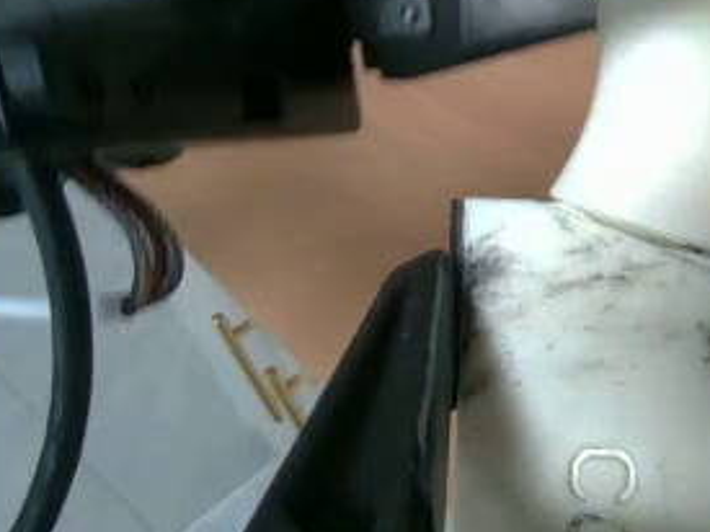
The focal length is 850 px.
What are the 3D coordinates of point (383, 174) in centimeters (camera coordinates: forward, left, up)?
(68.6, -2.4, 7.3)

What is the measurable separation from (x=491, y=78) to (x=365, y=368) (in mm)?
672

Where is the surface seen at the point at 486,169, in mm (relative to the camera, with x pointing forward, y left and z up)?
(658, -103, 76)

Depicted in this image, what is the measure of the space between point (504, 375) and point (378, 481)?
1.41 inches

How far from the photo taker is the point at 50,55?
0.436 feet

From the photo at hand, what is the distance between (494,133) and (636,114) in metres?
0.576

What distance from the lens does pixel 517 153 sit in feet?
2.171

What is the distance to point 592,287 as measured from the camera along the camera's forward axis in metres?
0.120

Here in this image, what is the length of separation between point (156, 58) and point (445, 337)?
7.4cm

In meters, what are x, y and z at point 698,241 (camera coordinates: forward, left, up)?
(0.120, -0.051, 0.004)

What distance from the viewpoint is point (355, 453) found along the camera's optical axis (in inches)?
3.74

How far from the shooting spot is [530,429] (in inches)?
4.56

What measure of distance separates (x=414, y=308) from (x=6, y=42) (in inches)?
2.61

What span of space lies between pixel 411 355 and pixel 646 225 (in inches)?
1.67

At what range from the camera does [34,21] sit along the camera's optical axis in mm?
123

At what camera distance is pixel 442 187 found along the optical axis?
0.653m

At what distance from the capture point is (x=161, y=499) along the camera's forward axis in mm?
1313

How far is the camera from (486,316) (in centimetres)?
12.3
